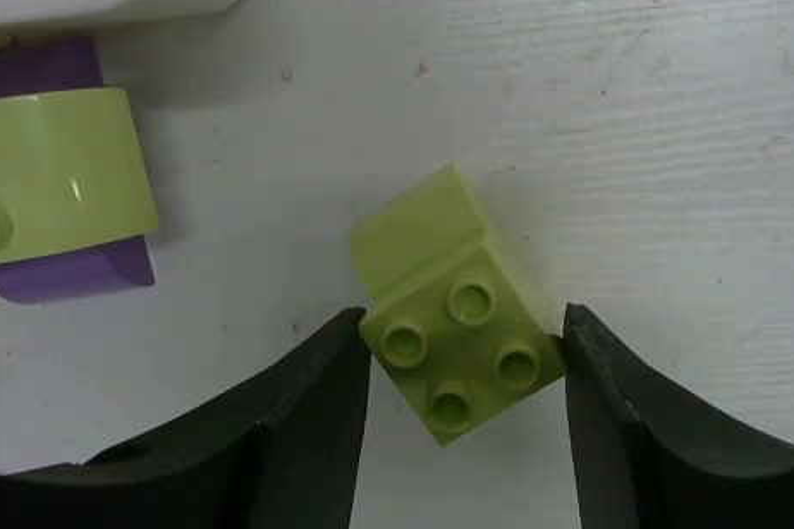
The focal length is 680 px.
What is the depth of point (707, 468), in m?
0.061
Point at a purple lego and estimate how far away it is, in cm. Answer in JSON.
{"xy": [54, 66], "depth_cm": 15.2}
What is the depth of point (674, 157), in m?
0.165
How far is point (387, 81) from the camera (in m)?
0.164
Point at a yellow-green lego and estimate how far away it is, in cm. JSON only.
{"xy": [43, 176], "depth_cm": 13.3}
